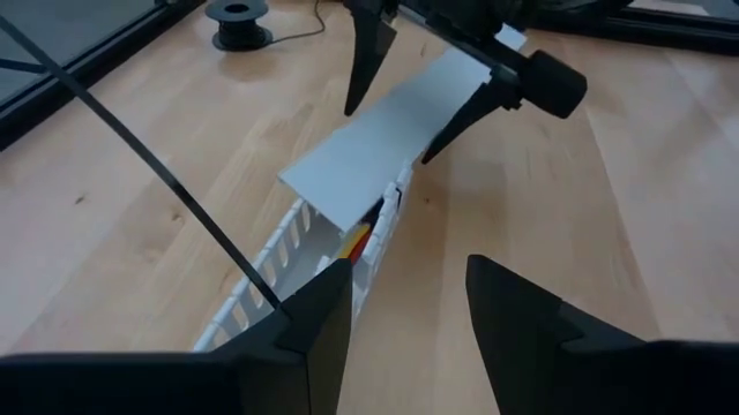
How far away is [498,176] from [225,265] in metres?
0.212

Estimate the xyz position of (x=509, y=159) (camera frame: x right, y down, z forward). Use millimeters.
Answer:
(115, -43, 314)

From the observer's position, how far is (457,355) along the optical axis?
201mm

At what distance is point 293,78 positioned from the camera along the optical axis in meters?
0.380

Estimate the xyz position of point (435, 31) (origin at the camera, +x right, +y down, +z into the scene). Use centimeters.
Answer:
(4.3, -12.2, 25.4)

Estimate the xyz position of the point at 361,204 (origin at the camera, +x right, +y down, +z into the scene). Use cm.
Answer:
(-0.6, -0.3, 20.3)

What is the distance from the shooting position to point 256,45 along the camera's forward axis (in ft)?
1.364

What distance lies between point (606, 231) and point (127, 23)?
50.8 centimetres

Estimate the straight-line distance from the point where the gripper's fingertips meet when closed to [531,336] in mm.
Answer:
46

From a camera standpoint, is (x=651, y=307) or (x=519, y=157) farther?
(x=519, y=157)

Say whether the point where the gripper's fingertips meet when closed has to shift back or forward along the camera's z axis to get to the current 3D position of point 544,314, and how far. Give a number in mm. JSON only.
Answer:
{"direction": "back", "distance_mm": 40}

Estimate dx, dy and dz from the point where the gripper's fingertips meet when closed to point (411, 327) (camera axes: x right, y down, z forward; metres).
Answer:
(0.012, 0.047, 0.101)

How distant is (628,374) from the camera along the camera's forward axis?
0.153ft

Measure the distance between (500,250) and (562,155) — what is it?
130 millimetres

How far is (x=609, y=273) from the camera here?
0.795ft

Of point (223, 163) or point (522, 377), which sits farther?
point (223, 163)

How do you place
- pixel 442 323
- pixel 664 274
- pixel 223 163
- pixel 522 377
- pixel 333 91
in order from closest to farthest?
pixel 522 377 → pixel 442 323 → pixel 664 274 → pixel 223 163 → pixel 333 91

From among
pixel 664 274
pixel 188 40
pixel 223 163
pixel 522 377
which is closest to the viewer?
pixel 522 377

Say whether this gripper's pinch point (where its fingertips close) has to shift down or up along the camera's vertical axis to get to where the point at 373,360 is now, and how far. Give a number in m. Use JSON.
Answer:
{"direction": "down", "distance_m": 0.060}

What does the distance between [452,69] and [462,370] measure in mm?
232

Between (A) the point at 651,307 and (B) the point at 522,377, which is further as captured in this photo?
(A) the point at 651,307

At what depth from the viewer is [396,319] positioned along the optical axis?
0.699 ft

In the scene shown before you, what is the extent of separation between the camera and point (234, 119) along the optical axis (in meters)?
0.329

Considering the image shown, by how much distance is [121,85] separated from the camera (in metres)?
0.354

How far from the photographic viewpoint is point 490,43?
244 mm

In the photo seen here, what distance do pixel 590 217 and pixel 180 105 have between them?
1.171 ft

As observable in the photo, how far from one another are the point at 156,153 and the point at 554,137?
340mm
